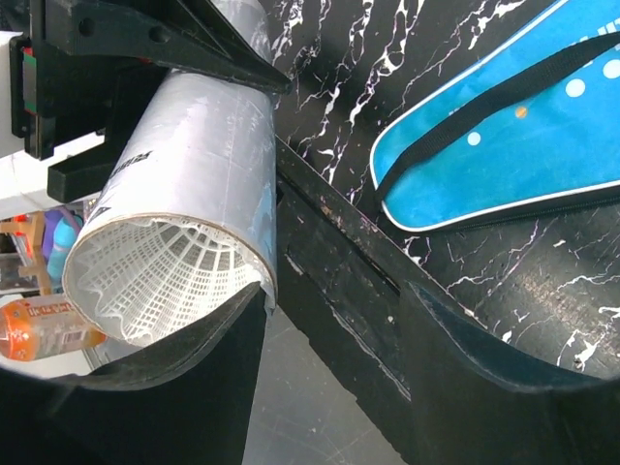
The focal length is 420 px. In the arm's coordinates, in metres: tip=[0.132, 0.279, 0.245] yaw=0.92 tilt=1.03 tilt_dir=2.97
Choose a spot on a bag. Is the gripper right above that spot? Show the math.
Bag: at (612, 125)
Where the gripper would land: (513, 262)
Offset right in the picture ≈ 0.069 m
Offset up in the picture ≈ 0.096 m
Picture right, in the arm's axes = (cos(yaw), sin(yaw)) = (cos(0.92), sin(0.92)) = (0.606, 0.796)
Picture up, in the arm's axes = (-sin(yaw), cos(yaw)) = (-0.796, 0.606)
Move = offset right · picture right + offset up · picture up = 0.069 · (0.606, 0.796) + 0.096 · (-0.796, 0.606) = (-0.035, 0.113) m
New position = tip + move = (0.132, 0.279) + (-0.035, 0.113) = (0.097, 0.392) m
Distance to move = √((-0.035)² + 0.113²) = 0.118 m
Lined up (within 0.02 m)? 0.118 ≥ 0.02, so no
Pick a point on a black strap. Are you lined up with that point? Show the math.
Black strap: at (558, 67)
Where the gripper would land: (513, 262)
Offset right in the picture ≈ 0.038 m
Offset up in the picture ≈ 0.138 m
Picture right, in the arm's axes = (cos(yaw), sin(yaw)) = (cos(0.92), sin(0.92)) = (0.606, 0.796)
Picture up, in the arm's axes = (-sin(yaw), cos(yaw)) = (-0.796, 0.606)
Move = offset right · picture right + offset up · picture up = 0.038 · (0.606, 0.796) + 0.138 · (-0.796, 0.606) = (-0.087, 0.114) m
New position = tip + move = (0.132, 0.279) + (-0.087, 0.114) = (0.045, 0.393) m
Distance to move = √((-0.087)² + 0.114²) = 0.143 m
Lined up (within 0.02 m)? 0.143 ≥ 0.02, so no
